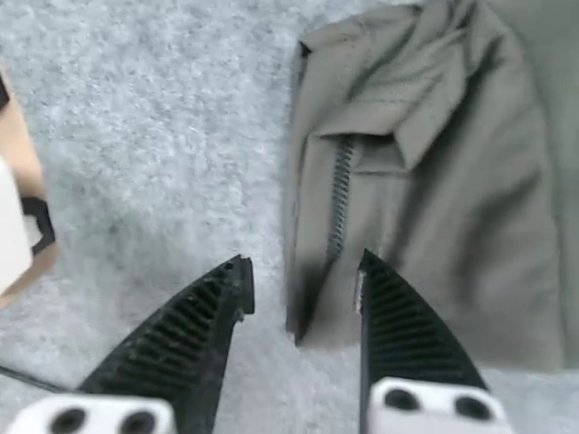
What's the straight distance from the point at <416, 15> over to the point at <47, 313>? Use inches. -> 7.4
What's the straight distance from the point at <506, 174> over to the point at <305, 210>? Use inches. -> 2.7
What's the straight distance from the point at <281, 296> over to the point at <135, 111>? Use inches. -> 3.6
Please report the distance between the lens and the point at <506, 174>. Use inches. -> 5.4
Guess how far the point at <236, 41> is from the lens. Use inches. -> 5.1
In this picture, how far from the camera is the point at <135, 111>? Use inches. -> 5.6
Find the distance between the point at <416, 15> and the camera. Use inches. -> 4.8
